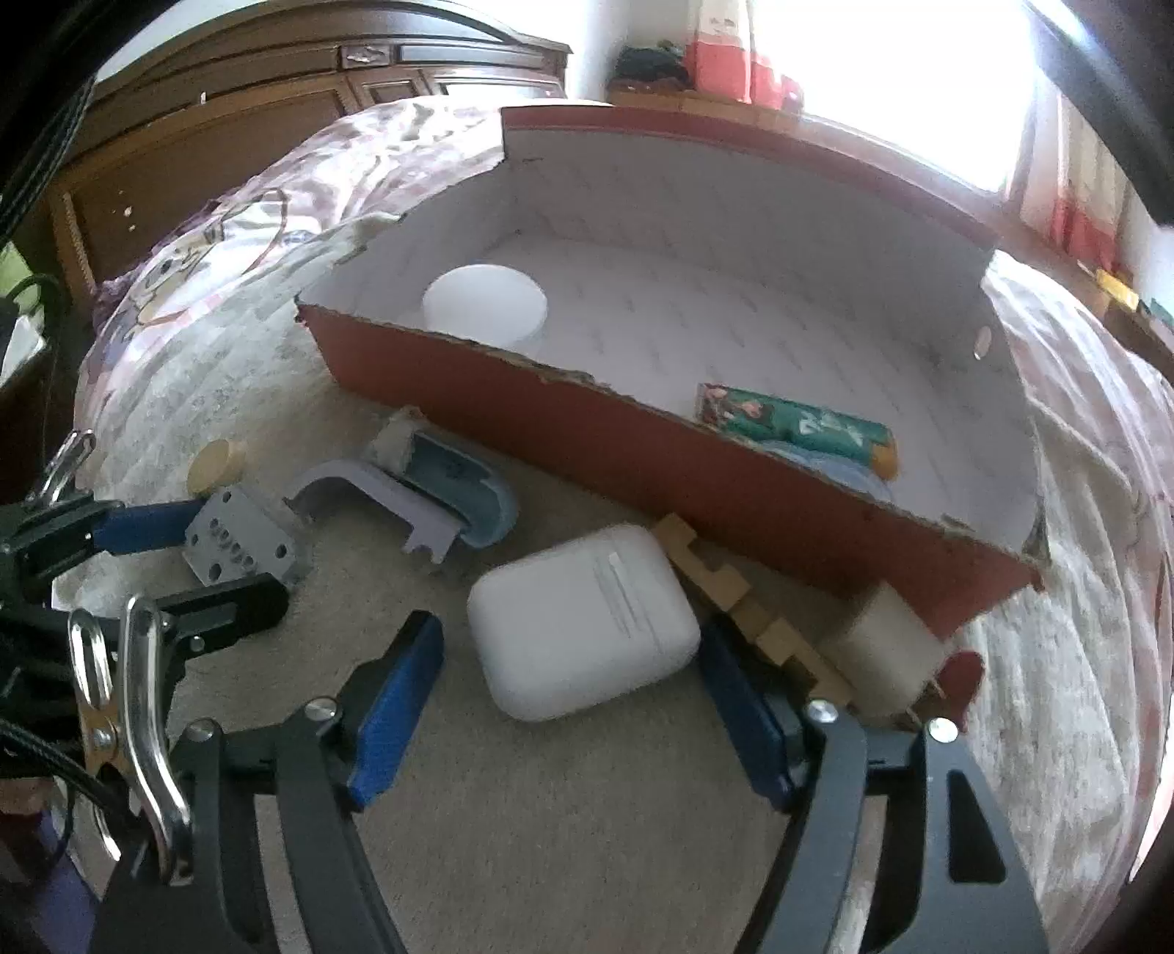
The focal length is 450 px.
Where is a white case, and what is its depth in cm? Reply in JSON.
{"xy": [577, 624], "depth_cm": 10.3}
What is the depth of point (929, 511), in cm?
12.8
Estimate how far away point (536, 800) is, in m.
0.097
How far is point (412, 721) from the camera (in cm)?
9.0
